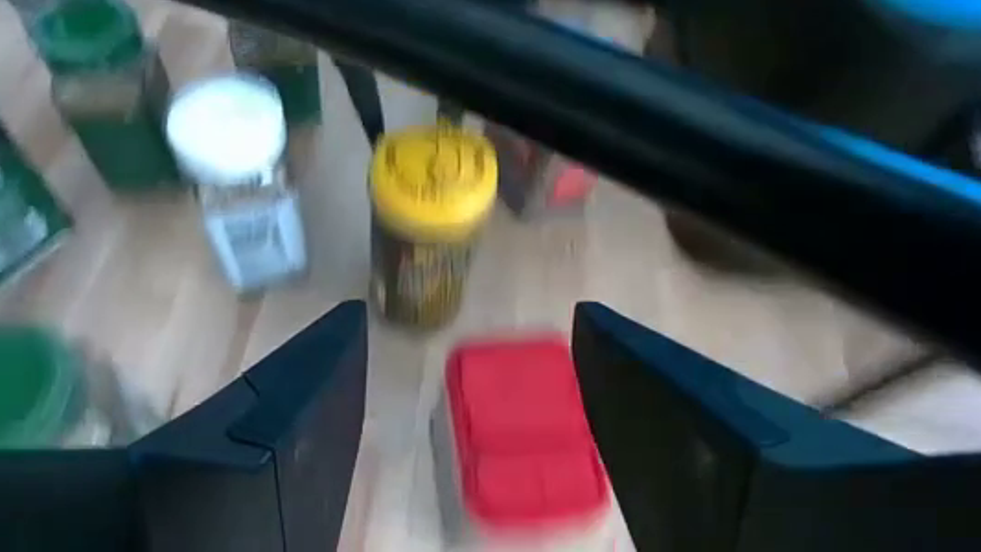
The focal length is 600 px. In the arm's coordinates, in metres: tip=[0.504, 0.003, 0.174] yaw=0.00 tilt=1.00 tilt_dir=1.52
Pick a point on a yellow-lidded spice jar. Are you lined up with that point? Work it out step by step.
Yellow-lidded spice jar: at (433, 164)
Going straight down, the gripper lands at: (403, 521)
Offset right in the image ≈ 0.002 m
Offset up in the image ≈ 0.097 m
Image right, in the arm's axes = (cos(yaw), sin(yaw)) = (cos(0.00), sin(0.00)) = (1.000, 0.000)
Image up, in the arm's axes = (-sin(yaw), cos(yaw)) = (0.000, 1.000)
Move = offset right * image right + offset up * image up = 0.002 * (1.000, 0.000) + 0.097 * (0.000, 1.000) = (0.002, 0.097) m
New position = tip + move = (0.504, 0.003) + (0.002, 0.097) = (0.506, 0.100) m
Distance to move = sqrt(0.002^2 + 0.097^2) = 0.097 m
Lined up (within 0.02 m)? 0.097 >= 0.02, so no
